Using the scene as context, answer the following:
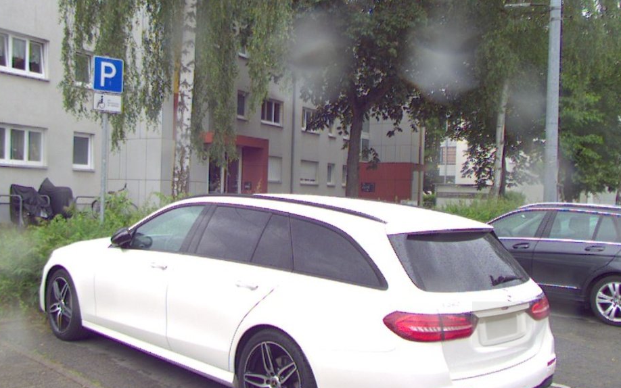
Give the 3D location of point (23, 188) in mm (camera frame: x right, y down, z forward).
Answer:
(-8248, -145, 18485)

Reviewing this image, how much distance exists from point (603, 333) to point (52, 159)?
16940 millimetres

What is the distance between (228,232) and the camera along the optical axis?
185 inches

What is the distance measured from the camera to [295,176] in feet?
112

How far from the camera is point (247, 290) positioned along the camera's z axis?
4427mm

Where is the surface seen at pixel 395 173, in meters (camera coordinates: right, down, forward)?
(4.77, -1.15, 39.79)

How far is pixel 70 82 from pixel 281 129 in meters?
21.4

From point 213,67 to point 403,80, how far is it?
12.4m

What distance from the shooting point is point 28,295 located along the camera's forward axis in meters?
7.01

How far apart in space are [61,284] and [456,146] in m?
61.4

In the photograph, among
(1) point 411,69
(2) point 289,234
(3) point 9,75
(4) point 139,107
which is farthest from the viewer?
(1) point 411,69

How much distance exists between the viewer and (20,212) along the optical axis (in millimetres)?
17412

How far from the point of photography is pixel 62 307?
6.23 meters

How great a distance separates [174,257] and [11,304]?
2830 mm

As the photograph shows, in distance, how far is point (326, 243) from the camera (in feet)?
14.0

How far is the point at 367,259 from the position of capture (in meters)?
4.01

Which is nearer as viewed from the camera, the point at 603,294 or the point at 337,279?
the point at 337,279

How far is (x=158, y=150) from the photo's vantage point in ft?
70.4

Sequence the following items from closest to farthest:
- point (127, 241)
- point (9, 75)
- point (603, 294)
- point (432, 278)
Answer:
1. point (432, 278)
2. point (127, 241)
3. point (603, 294)
4. point (9, 75)

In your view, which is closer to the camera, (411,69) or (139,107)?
(139,107)

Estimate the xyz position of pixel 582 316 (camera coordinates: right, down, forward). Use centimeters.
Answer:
(348, 153, 914)

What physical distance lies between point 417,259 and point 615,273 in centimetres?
590

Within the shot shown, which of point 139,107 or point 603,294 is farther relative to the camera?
point 139,107
